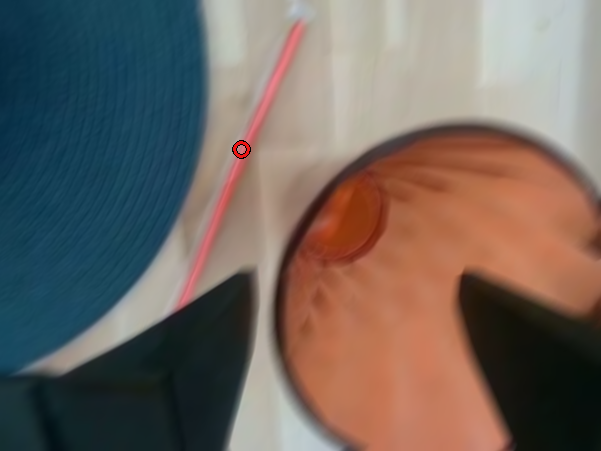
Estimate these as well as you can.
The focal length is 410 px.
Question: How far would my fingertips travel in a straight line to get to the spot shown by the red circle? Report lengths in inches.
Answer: around 6.2 in

